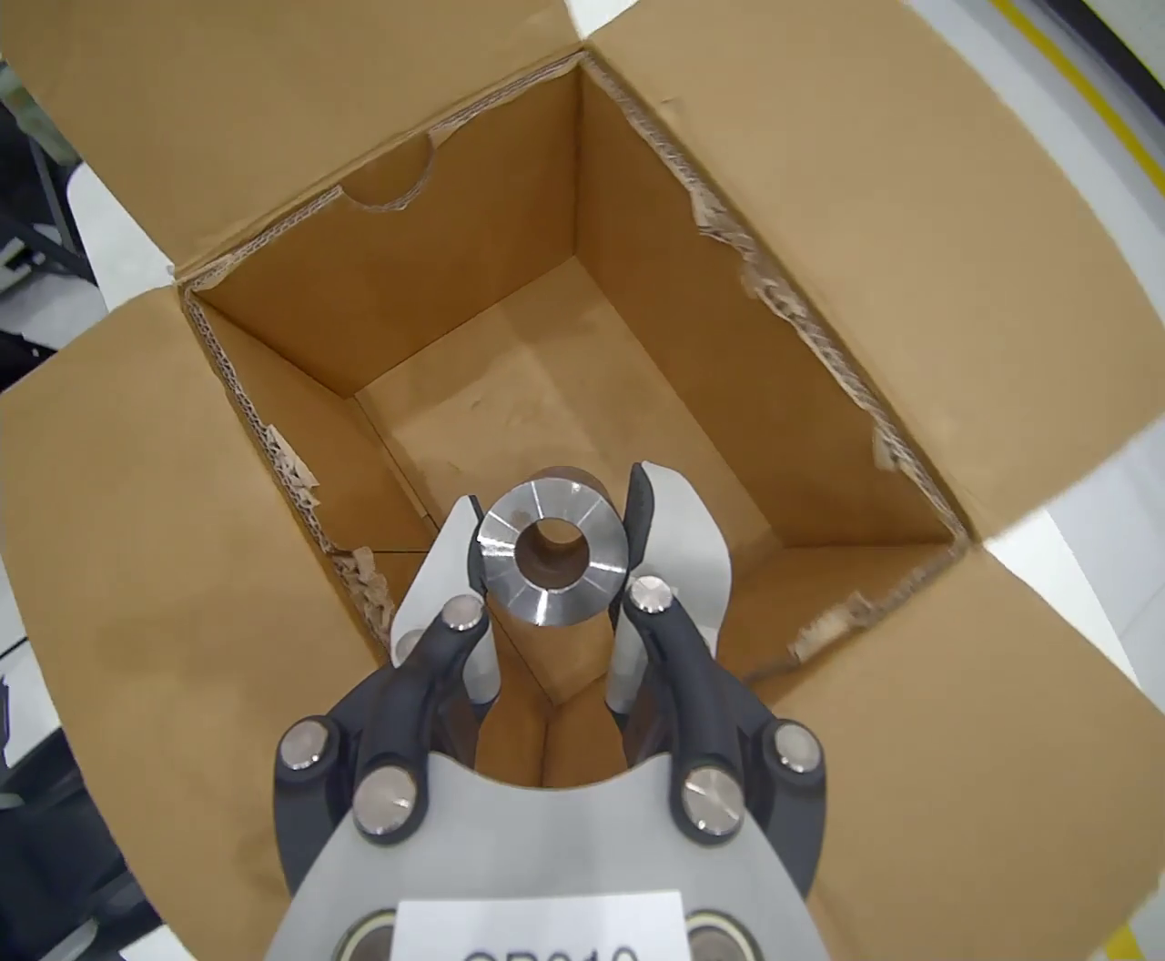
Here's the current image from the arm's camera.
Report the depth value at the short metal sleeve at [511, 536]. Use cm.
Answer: 12
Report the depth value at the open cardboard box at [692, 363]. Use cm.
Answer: 31
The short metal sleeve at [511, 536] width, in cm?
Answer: 4
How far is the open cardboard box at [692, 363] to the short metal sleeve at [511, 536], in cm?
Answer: 24
